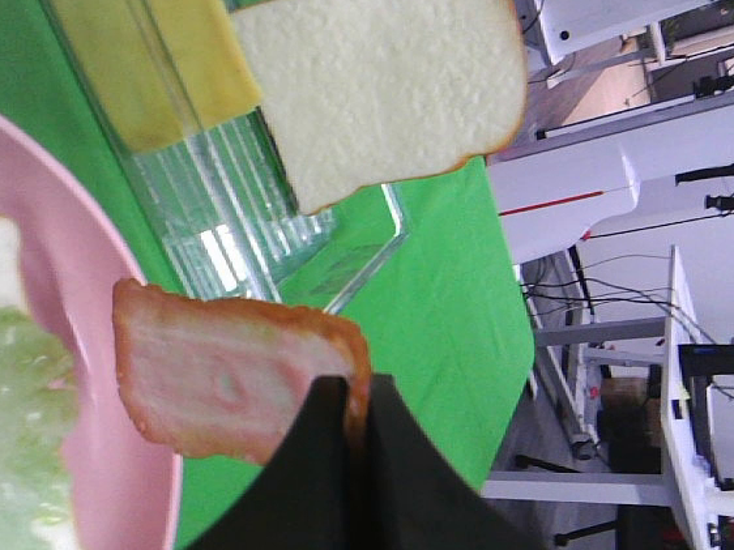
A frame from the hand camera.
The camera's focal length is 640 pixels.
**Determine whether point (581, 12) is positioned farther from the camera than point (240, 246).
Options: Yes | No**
Yes

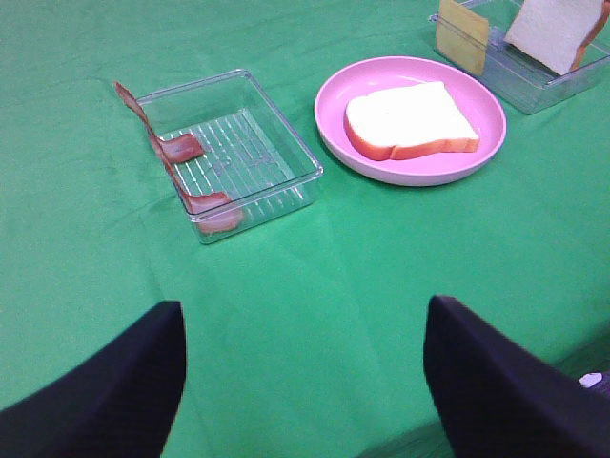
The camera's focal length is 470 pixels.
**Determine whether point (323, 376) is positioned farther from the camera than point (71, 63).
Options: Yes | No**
No

